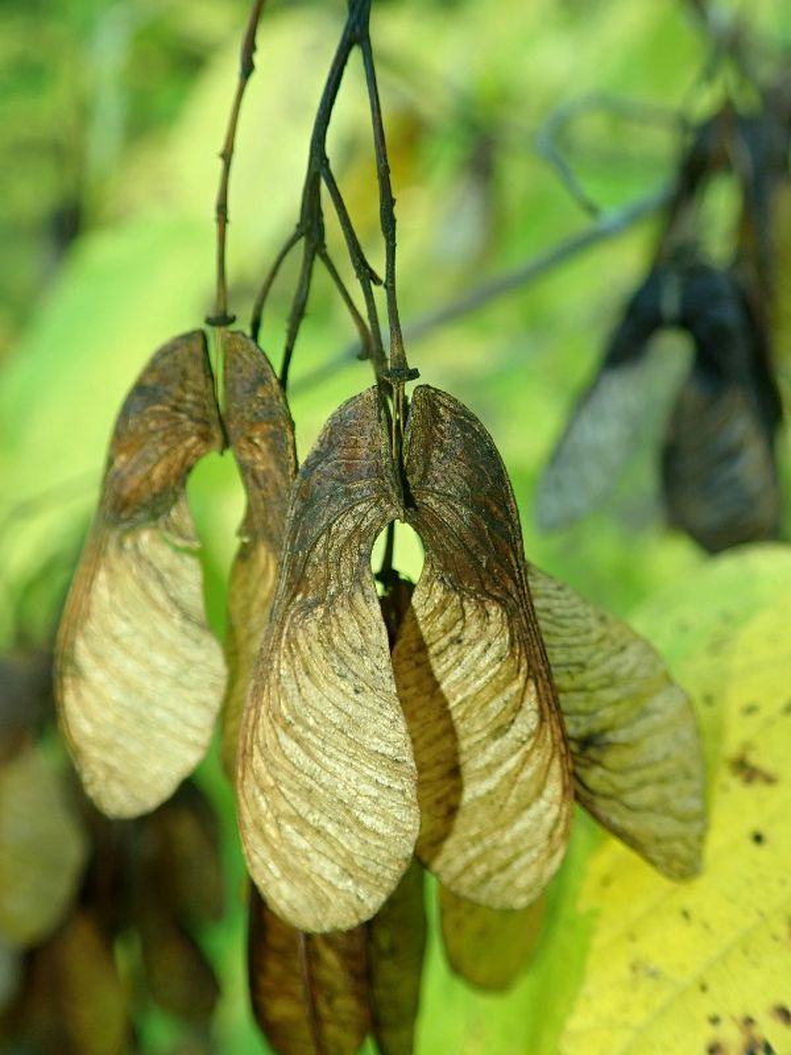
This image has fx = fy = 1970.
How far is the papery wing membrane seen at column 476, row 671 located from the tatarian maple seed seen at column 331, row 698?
It's about 0.3 inches.
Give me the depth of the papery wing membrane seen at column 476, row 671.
Somewhere near 4.3 inches.
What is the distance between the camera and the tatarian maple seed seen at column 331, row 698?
Somewhere near 4.2 inches.
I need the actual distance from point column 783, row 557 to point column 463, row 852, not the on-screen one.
2.1 inches or so.
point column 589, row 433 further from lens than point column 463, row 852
Yes.
